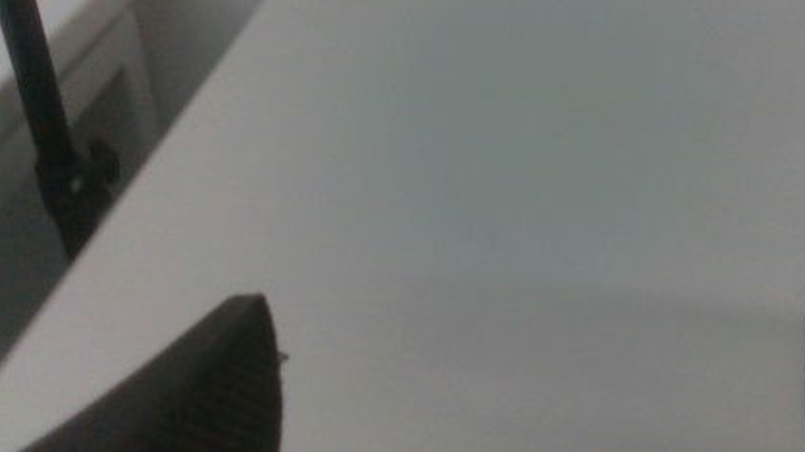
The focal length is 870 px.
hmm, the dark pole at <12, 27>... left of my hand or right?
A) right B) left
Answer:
B
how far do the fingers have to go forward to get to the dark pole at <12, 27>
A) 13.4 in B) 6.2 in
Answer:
A
